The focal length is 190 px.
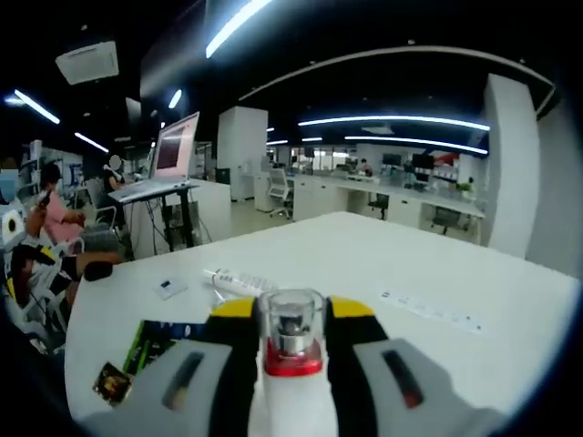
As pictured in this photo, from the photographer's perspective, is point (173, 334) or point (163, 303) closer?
point (173, 334)

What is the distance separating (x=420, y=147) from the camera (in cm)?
391.9

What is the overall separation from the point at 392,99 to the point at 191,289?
4.307m

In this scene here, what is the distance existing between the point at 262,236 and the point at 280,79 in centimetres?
337.7

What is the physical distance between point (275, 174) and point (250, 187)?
4.721ft

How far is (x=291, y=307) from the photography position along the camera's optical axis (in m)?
0.090

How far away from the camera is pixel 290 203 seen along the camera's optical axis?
3580 millimetres

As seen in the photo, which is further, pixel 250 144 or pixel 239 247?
pixel 250 144

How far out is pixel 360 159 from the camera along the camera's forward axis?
4678 millimetres

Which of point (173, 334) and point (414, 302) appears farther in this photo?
point (414, 302)

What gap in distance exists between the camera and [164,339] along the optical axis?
0.192m

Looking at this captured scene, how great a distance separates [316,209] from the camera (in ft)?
9.284

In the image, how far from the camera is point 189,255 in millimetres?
471

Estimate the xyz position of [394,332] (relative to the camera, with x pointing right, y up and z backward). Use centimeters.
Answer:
(16.7, -18.6, -22.9)

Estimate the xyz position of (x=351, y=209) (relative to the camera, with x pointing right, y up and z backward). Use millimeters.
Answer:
(966, 95, -2931)

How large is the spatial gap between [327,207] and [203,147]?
4102mm

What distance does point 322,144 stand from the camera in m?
4.807

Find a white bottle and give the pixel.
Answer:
(290, 363)
